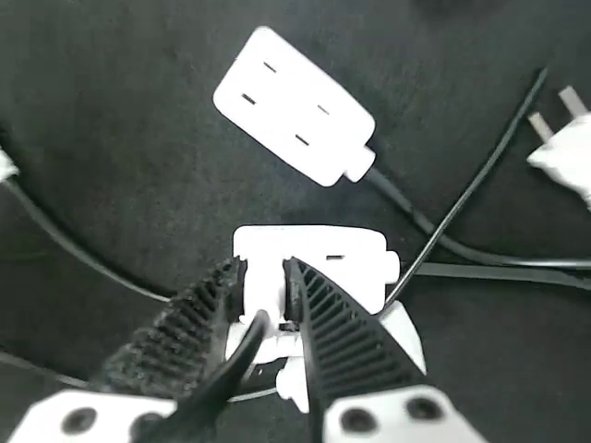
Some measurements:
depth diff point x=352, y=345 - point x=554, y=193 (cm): -6
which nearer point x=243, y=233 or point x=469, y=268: point x=243, y=233
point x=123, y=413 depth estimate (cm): 7
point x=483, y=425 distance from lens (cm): 18
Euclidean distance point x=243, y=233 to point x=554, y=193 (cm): 12
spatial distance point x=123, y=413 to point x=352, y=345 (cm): 5
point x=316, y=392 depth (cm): 8
